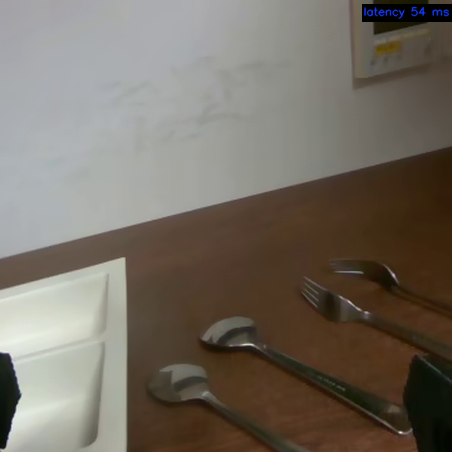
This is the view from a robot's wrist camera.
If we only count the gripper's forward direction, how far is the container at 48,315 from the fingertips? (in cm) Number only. 26.7
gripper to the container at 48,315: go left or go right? left
